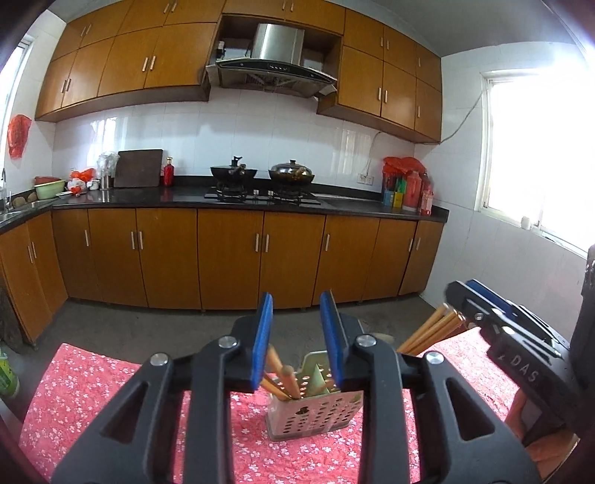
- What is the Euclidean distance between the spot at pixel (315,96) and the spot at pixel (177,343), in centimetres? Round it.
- approx 207 centimetres
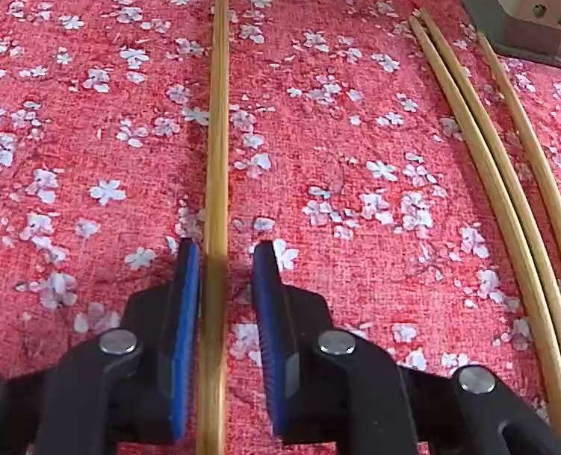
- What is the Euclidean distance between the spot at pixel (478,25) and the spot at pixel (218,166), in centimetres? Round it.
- approx 18 centimetres
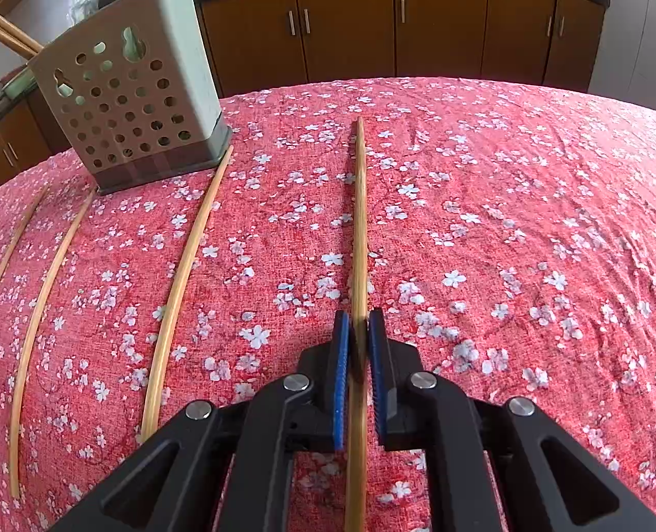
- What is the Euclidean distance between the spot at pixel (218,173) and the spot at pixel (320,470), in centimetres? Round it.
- approx 19 centimetres
